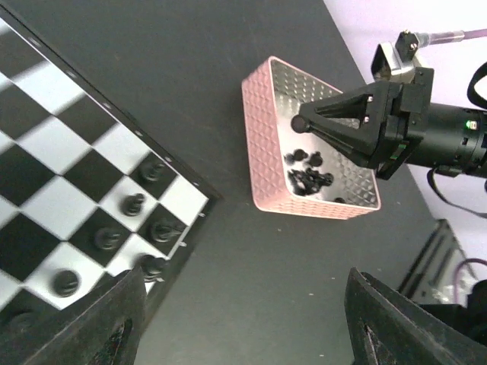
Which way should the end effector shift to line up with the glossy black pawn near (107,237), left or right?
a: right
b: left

b

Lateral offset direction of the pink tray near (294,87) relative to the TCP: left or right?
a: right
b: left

a

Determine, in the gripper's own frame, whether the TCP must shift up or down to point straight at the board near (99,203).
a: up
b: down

b

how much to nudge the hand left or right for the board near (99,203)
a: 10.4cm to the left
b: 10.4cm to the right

a

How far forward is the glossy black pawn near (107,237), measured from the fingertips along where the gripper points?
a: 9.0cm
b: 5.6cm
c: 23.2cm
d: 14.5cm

a

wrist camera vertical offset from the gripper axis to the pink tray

1.8cm up.

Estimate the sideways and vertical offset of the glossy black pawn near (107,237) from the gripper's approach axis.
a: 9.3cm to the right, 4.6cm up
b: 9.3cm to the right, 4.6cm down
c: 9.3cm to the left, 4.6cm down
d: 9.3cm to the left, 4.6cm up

c

